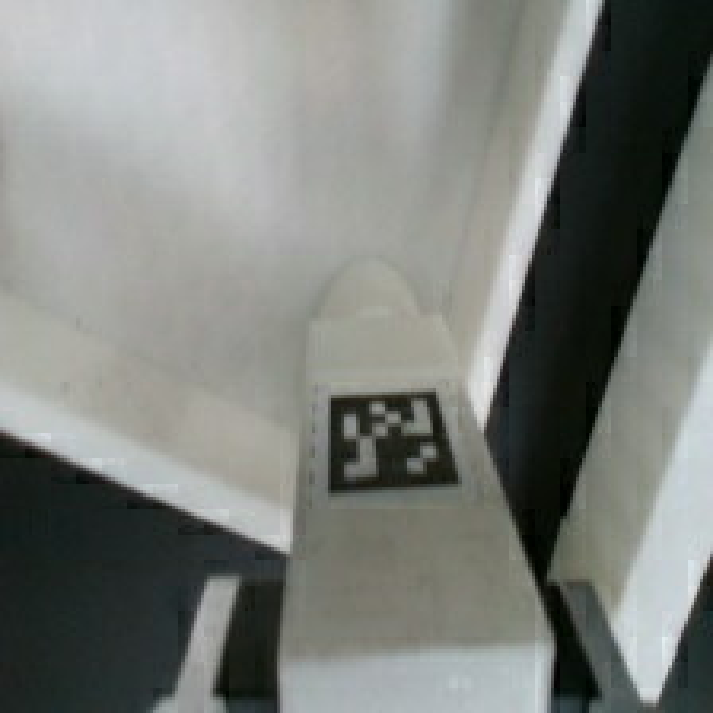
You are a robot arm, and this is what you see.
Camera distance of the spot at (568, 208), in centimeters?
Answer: Approx. 14.4 cm
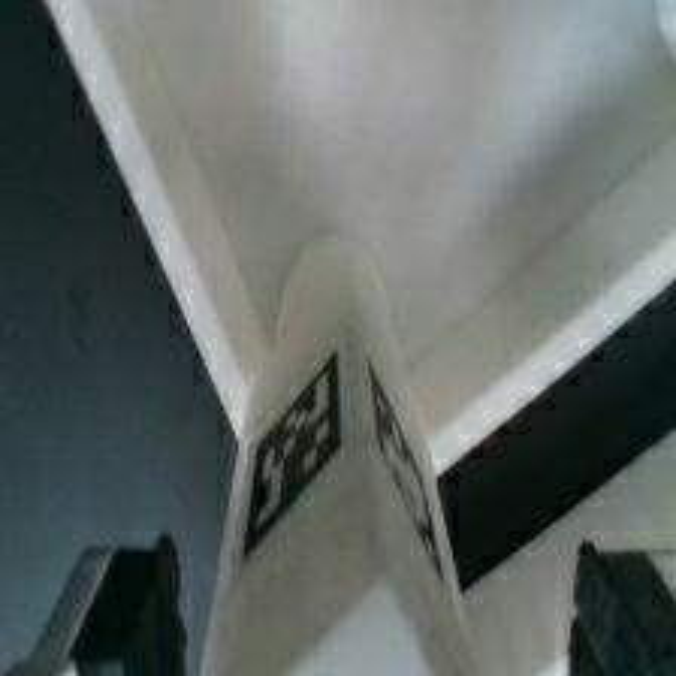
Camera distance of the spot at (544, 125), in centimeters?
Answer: Approx. 13.4 cm
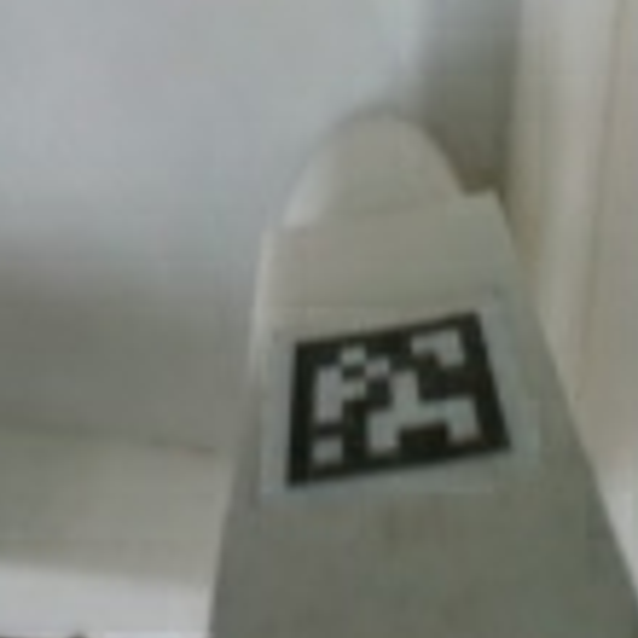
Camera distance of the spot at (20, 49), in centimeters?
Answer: Approx. 14.1 cm
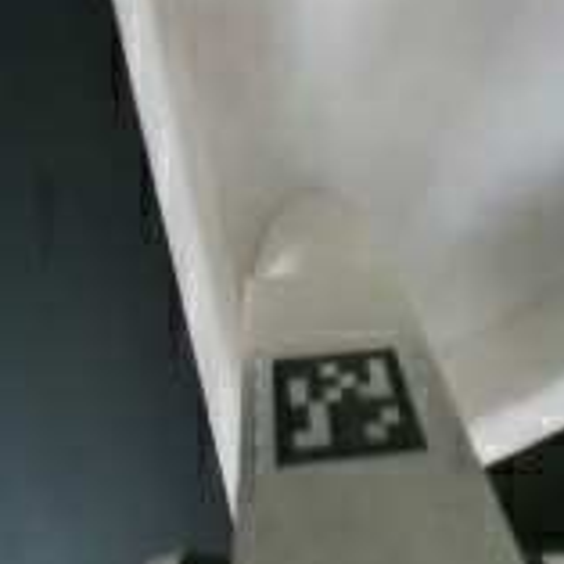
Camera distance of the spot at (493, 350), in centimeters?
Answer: Approx. 14.8 cm
